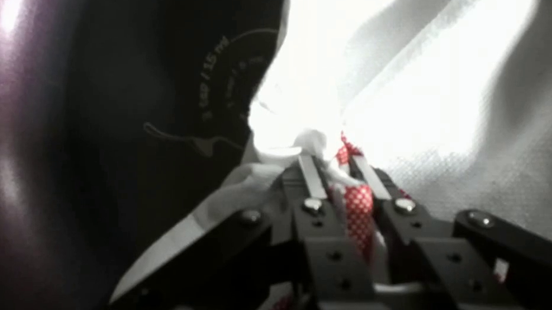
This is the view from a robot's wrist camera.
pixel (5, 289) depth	207 millimeters
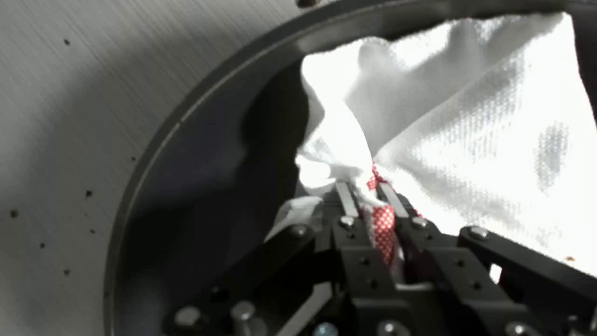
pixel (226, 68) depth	170 millimeters
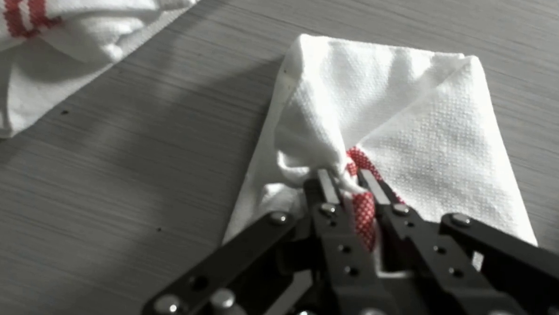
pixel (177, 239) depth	197 millimeters
